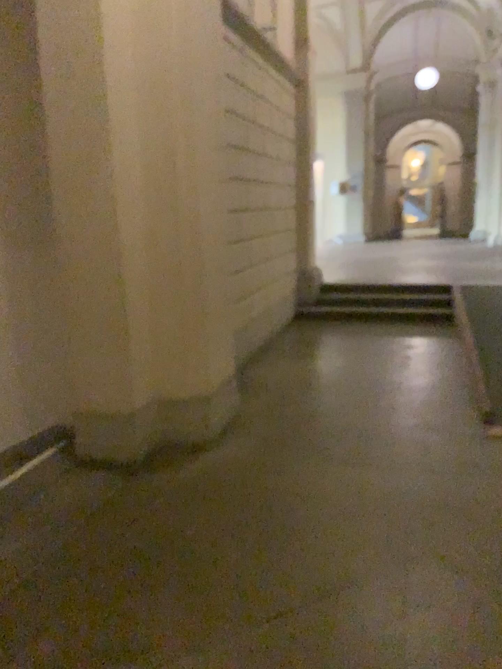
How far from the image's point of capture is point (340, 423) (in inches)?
154

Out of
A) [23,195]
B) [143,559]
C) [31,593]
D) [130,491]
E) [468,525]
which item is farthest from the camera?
[23,195]

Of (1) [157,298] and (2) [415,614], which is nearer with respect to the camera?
(2) [415,614]

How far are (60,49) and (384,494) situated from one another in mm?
2869

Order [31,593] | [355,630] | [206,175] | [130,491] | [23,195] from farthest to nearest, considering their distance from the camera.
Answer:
[23,195] → [206,175] → [130,491] → [31,593] → [355,630]

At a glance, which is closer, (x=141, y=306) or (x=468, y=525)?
(x=468, y=525)

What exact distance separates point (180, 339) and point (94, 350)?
516 mm

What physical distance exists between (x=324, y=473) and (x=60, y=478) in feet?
4.92

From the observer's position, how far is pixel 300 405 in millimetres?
4293

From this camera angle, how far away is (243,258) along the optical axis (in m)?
4.20

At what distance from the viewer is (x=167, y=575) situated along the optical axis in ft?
7.66

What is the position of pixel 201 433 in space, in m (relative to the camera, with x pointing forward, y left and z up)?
(3.56, 0.31, -0.67)

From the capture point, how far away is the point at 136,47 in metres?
3.11

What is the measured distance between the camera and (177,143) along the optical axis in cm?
326

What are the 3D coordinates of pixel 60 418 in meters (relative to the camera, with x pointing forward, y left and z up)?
(3.89, 1.30, -0.62)

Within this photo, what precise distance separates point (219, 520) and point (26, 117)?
2.65 meters

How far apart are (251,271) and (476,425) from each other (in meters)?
2.00

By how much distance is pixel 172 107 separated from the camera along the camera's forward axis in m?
3.22

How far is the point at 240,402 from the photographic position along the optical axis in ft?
14.0

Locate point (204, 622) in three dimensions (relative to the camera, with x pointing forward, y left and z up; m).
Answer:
(2.07, 0.17, -1.08)

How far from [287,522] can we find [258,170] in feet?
10.2

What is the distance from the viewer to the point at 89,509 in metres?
2.87
